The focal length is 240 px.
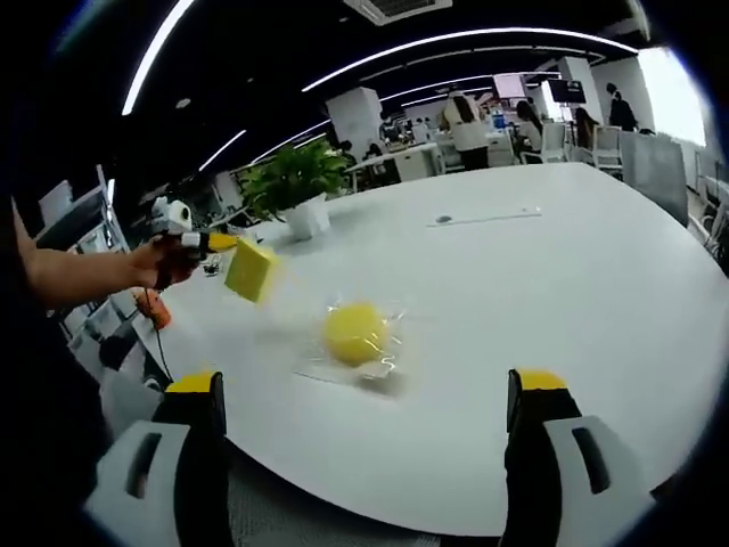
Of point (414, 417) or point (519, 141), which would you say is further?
point (519, 141)

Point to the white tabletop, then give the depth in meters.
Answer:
[547, 285], 0.272 meters

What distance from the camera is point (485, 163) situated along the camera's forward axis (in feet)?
7.533

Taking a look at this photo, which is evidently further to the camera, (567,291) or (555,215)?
(555,215)

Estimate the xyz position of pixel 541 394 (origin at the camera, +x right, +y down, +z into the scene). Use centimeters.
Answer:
(6.8, 4.9, 6.5)

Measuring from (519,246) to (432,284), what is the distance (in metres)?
0.185

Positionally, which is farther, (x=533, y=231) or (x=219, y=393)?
(x=533, y=231)

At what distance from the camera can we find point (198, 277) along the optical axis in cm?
99.9

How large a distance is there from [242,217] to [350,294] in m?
5.714

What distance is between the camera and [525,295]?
27.6cm

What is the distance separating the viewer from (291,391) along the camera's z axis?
27.5cm

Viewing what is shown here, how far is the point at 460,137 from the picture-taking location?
7.176 ft

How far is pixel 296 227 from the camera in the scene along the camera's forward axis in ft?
2.584

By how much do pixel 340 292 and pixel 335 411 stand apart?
24.7cm

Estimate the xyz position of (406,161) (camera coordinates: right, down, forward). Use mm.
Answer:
(529, -1438, 2955)

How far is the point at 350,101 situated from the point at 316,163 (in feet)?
17.833

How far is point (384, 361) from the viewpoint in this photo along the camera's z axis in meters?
0.277

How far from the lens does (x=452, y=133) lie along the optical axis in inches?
88.79
